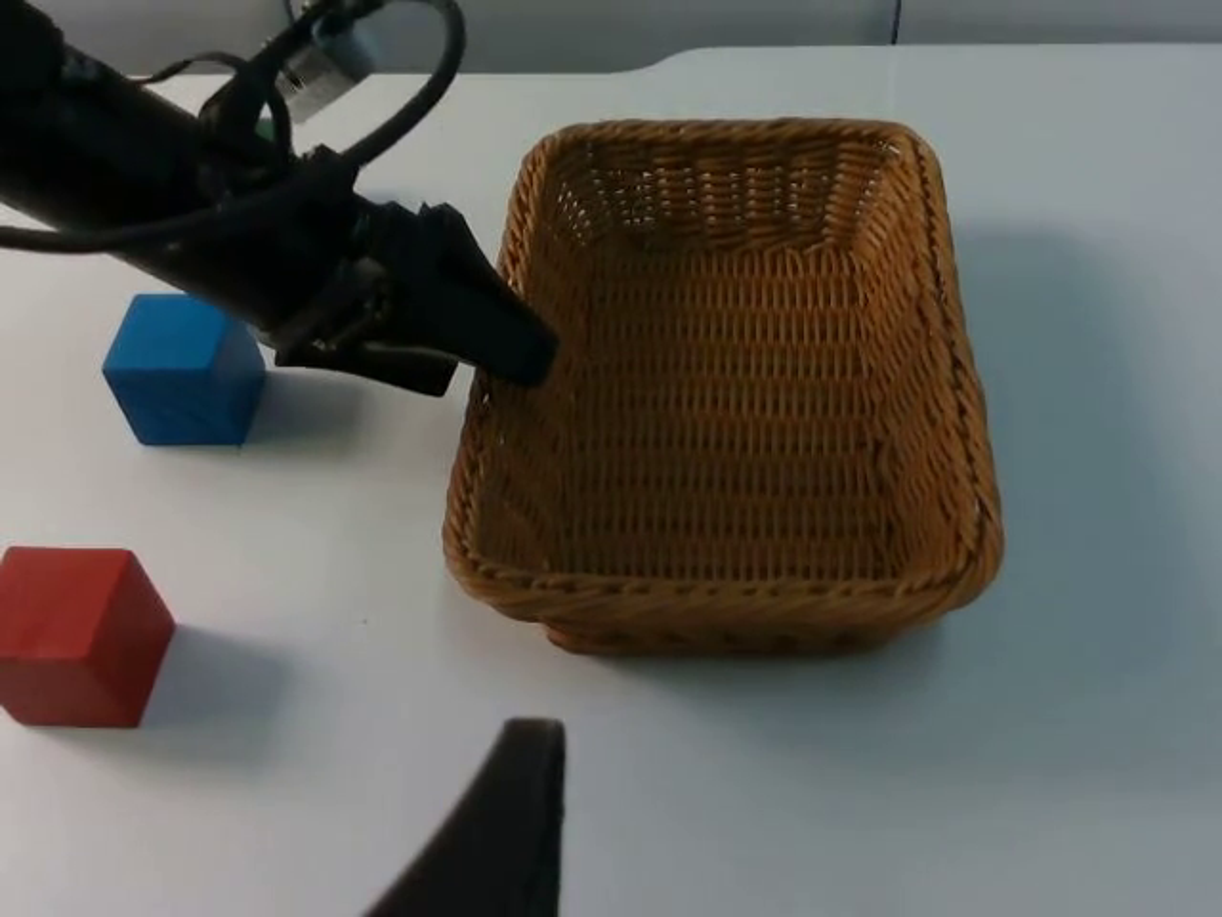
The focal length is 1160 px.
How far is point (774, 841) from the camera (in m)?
0.401
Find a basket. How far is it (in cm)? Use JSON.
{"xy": [728, 381], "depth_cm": 54.5}
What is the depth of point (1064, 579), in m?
0.465
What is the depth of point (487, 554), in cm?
41.8
